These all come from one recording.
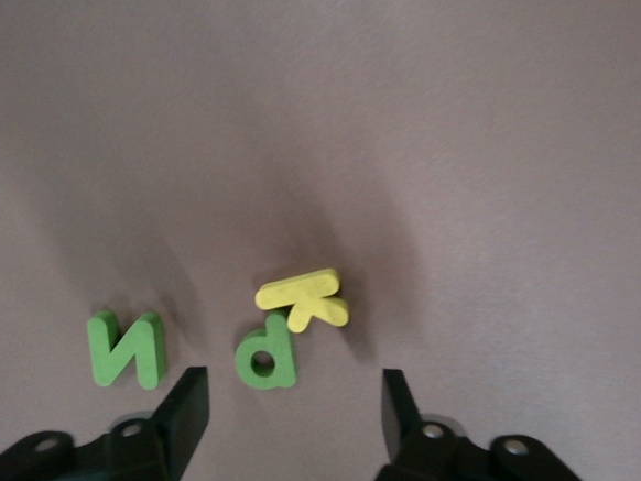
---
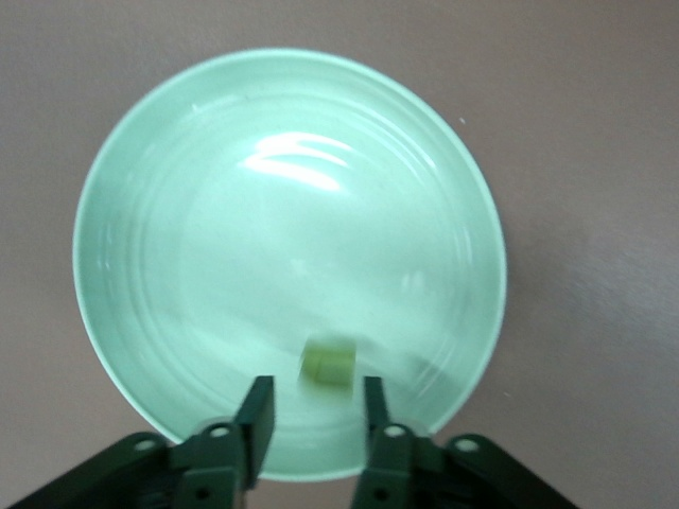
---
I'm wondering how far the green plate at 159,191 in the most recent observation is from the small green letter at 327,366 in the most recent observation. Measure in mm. 120 millimeters
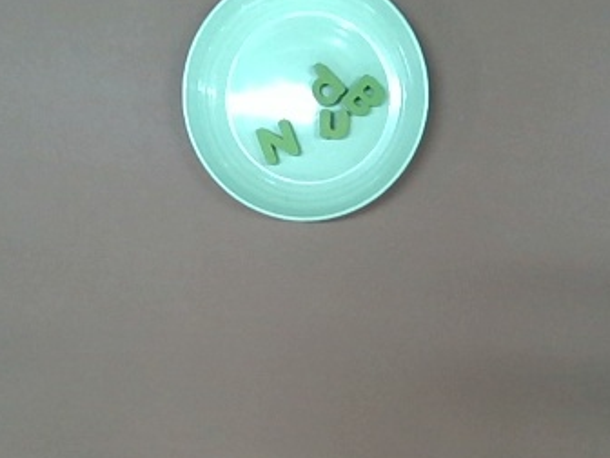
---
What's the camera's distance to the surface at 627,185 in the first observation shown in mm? 152 millimeters
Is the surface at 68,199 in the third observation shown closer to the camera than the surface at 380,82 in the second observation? No
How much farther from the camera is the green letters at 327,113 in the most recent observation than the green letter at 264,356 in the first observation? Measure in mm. 415 millimeters
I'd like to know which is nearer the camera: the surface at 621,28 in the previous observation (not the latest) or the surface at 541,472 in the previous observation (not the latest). The surface at 621,28 in the previous observation (not the latest)
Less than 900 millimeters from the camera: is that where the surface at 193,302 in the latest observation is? Yes
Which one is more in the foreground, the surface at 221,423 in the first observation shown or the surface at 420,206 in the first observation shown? The surface at 420,206 in the first observation shown
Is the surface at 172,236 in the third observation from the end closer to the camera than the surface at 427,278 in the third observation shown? Yes
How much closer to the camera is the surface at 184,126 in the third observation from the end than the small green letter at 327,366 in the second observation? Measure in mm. 42 millimeters
